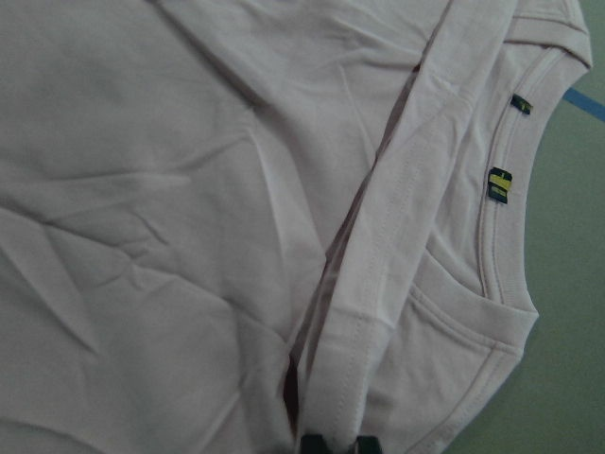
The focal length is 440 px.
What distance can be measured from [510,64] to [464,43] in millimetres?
29

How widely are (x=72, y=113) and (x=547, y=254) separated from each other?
228 mm

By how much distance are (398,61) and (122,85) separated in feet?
0.439

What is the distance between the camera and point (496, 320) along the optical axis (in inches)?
7.74

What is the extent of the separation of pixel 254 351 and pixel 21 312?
0.285 ft

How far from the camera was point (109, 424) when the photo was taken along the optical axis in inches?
6.15

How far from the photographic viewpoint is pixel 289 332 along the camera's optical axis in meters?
0.179

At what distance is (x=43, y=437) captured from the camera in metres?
0.151

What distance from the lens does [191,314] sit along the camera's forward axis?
172mm

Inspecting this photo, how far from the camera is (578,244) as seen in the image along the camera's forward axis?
22.1 cm

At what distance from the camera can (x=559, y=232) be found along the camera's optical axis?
221 mm

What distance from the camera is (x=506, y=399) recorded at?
192mm

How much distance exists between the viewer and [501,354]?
7.62 inches

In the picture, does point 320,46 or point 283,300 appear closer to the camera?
point 283,300

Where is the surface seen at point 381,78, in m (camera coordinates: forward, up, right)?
(0.219, 0.074, 0.039)

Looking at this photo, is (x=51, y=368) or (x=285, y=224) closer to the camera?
(x=51, y=368)

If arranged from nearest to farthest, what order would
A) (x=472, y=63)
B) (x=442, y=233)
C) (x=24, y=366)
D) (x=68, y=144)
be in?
(x=24, y=366)
(x=68, y=144)
(x=442, y=233)
(x=472, y=63)

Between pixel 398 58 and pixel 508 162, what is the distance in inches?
3.04

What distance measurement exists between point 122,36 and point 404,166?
141 mm

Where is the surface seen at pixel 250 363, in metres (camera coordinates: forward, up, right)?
(0.173, -0.054, -0.021)

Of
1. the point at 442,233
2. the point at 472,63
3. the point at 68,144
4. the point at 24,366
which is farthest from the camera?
the point at 472,63

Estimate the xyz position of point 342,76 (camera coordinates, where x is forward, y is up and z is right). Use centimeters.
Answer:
(21.4, 7.3, 1.9)

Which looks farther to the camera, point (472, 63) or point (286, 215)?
point (472, 63)
